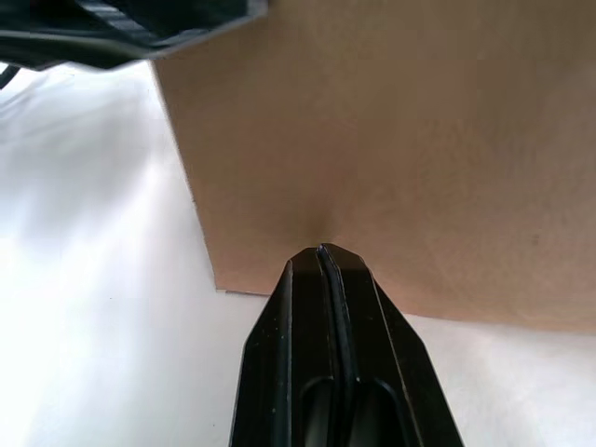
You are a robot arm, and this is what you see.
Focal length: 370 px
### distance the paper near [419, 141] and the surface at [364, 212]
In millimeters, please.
23 mm

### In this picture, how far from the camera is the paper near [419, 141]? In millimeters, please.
70 mm

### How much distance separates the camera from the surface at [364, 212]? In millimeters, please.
87 mm

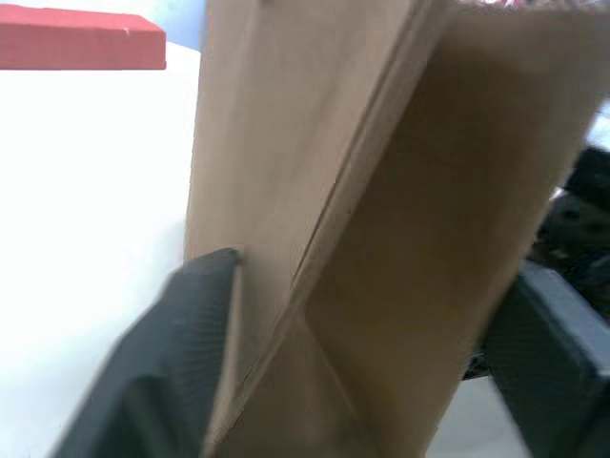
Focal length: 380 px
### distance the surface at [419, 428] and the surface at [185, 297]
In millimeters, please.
64 mm

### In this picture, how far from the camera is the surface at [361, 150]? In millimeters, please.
56 mm

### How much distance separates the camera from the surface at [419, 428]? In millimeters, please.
89 mm

